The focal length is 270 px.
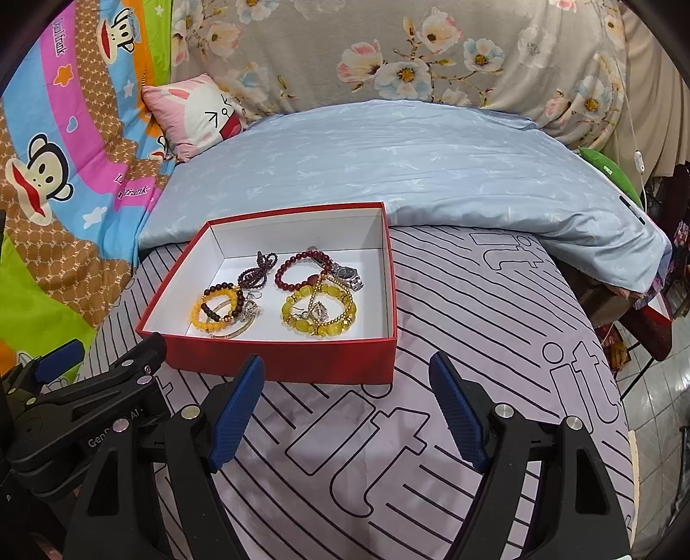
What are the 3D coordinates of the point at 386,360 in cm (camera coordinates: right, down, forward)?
(2.8, 4.9, 17.9)

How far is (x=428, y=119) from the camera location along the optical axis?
0.710 metres

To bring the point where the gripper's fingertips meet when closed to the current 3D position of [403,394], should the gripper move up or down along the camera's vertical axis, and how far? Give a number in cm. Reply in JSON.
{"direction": "down", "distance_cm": 4.8}

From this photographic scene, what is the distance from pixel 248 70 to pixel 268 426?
1157 millimetres

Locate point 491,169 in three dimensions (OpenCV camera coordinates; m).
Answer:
(0.285, -0.235, 0.430)

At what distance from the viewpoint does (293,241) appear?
329 mm

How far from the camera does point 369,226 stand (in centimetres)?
31.0

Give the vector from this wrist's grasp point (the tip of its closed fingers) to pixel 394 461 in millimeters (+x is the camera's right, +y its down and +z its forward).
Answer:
(34, 89, 34)

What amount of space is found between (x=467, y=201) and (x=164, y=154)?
0.816m

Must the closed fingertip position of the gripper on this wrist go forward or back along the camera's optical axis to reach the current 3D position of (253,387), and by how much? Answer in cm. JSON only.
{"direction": "back", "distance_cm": 3.2}

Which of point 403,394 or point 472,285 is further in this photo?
point 472,285

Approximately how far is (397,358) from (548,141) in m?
1.032

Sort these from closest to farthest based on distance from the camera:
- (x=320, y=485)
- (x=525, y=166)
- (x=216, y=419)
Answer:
(x=216, y=419) < (x=320, y=485) < (x=525, y=166)

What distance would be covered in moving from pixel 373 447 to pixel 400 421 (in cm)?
2.9

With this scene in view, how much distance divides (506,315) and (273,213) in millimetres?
284

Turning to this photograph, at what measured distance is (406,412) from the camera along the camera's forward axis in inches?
7.45

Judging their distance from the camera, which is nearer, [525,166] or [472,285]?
[472,285]

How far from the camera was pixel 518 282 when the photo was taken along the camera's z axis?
26.5 centimetres

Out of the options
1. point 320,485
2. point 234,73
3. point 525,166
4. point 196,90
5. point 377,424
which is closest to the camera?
point 320,485

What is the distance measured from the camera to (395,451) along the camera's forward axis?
0.168 meters

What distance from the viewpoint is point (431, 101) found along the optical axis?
2.743 feet

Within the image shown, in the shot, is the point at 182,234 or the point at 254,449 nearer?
the point at 254,449

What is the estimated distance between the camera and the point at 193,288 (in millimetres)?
281

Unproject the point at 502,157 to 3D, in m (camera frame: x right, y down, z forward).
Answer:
(0.361, -0.306, 0.487)

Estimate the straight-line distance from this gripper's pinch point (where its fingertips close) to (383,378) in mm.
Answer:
83

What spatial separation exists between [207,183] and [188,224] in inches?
6.93

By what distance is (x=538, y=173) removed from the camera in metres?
0.436
